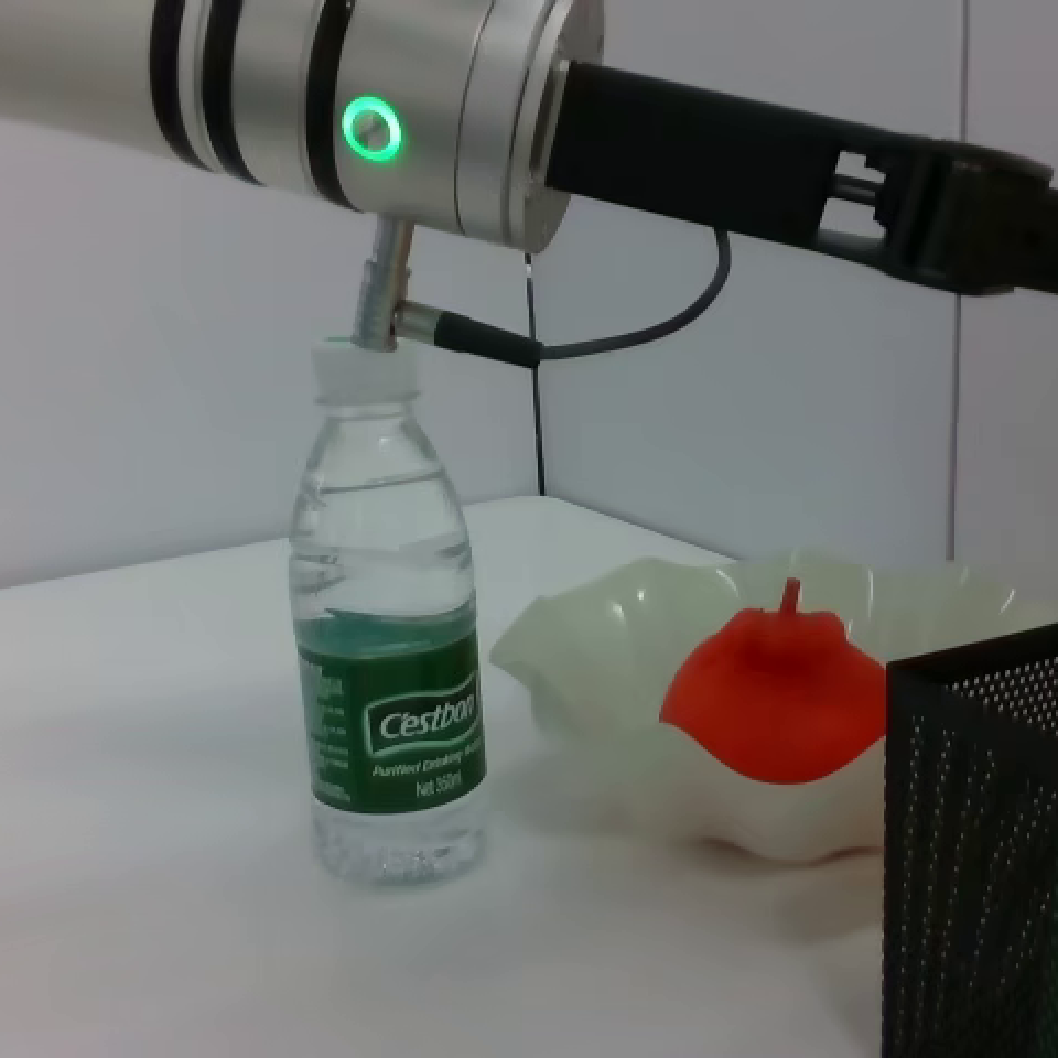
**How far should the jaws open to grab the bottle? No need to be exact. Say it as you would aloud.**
Six centimetres.

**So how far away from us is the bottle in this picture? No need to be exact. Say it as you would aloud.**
Forty-one centimetres.

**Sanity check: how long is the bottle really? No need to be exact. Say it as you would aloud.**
Seventeen centimetres.

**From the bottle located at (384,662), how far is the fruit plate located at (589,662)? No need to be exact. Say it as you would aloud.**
Fourteen centimetres.

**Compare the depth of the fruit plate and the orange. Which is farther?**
The fruit plate.

